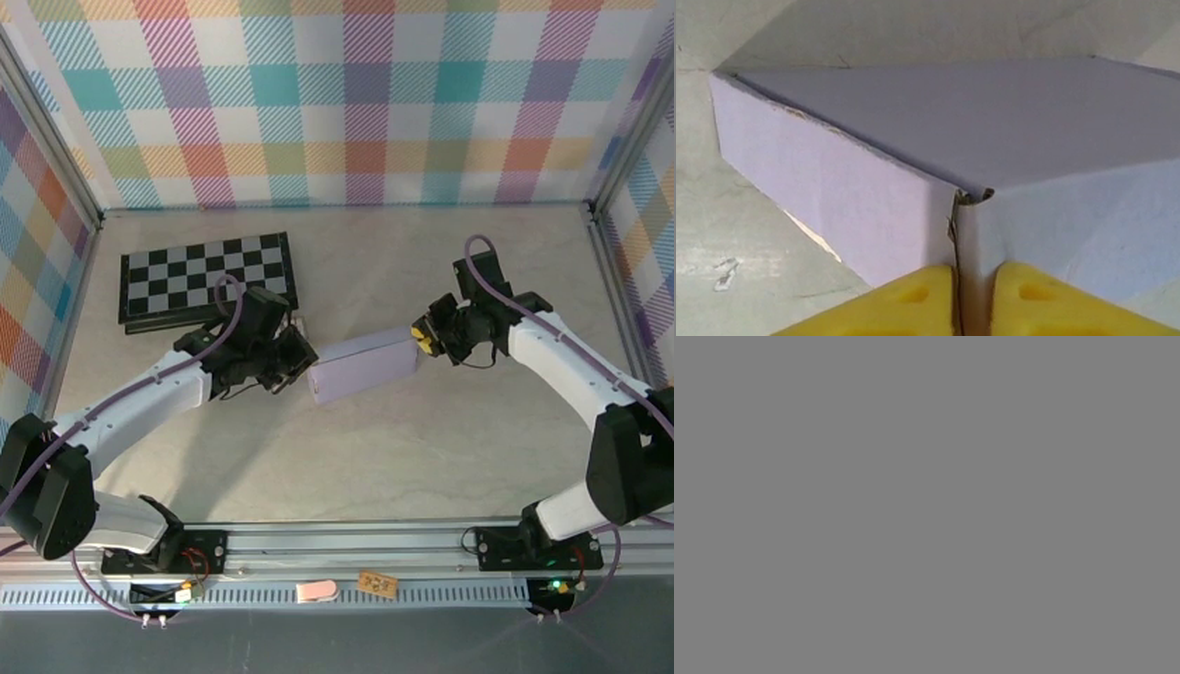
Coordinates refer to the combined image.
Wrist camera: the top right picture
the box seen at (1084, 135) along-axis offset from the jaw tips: 46 millimeters.
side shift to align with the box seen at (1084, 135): Right 28 millimeters.
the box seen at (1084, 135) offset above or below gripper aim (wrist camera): Up 5 millimeters.
